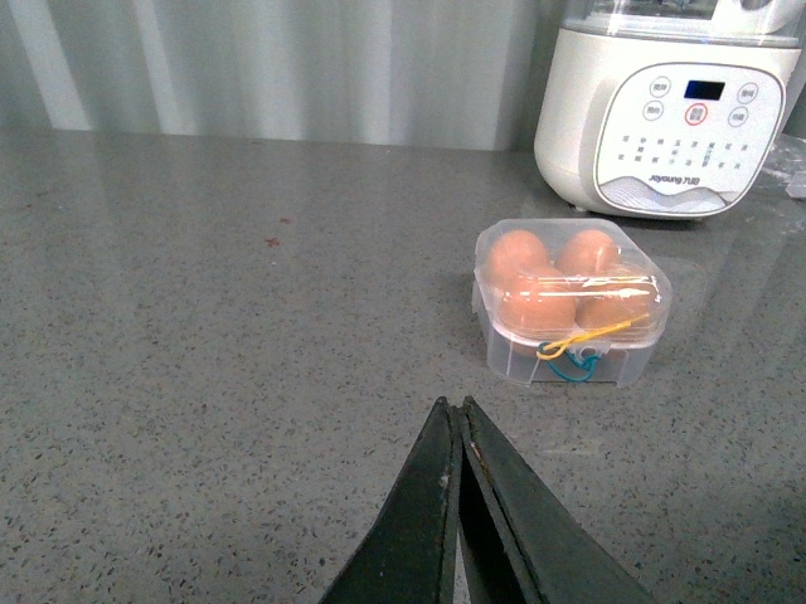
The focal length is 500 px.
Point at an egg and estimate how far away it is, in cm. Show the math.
Pixel: (519, 252)
Edge pixels: (484, 269), (541, 242)
Span in the image = √((541 - 484)² + (269 - 242)²) = 63 px
Physical span ≈ 4.0 cm
Distance from the camera = focal length × physical span / span in the image = 500 × 4.0 / 63 = 31.7 cm
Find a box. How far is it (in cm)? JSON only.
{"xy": [572, 302], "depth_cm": 26.1}
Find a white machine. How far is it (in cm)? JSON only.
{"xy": [664, 101], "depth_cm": 41.9}
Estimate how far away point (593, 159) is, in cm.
45.2
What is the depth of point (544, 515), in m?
0.07
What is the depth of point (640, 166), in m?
0.45
